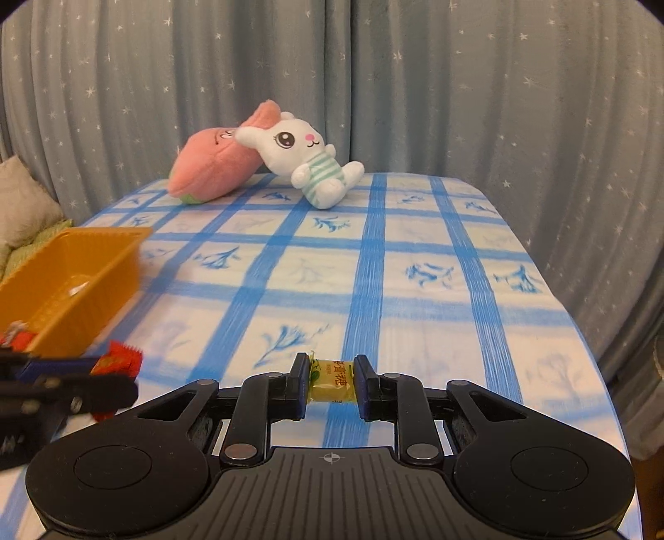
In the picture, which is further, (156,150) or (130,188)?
(130,188)

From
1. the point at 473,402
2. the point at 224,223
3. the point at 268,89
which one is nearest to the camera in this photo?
the point at 473,402

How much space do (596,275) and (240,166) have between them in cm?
103.1

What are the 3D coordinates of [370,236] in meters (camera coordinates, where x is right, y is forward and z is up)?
(0.051, 0.394, 0.065)

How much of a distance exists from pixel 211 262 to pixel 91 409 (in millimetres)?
267

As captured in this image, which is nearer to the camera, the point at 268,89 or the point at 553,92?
the point at 553,92

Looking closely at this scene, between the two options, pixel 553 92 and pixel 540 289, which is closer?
pixel 540 289

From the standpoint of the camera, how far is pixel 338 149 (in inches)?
25.77

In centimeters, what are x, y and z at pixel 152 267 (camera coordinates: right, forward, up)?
(-23.0, 35.4, 2.6)

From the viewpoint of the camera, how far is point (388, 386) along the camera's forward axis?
0.310 ft

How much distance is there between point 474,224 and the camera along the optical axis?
1.397 feet

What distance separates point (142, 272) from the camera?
0.346 metres

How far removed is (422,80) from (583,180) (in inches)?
20.95

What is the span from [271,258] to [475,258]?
0.245 meters

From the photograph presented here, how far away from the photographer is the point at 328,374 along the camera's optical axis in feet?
0.419

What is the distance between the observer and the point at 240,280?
1.070 ft

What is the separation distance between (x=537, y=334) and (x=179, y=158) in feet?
1.909

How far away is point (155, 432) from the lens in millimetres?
57

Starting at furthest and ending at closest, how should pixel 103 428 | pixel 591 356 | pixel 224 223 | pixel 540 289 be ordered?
pixel 224 223 → pixel 540 289 → pixel 591 356 → pixel 103 428

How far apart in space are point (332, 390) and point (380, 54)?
66.6 cm

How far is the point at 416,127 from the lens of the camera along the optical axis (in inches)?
23.53

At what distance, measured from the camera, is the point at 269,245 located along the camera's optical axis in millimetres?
384

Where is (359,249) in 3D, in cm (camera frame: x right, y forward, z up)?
(3.4, 36.9, 4.5)
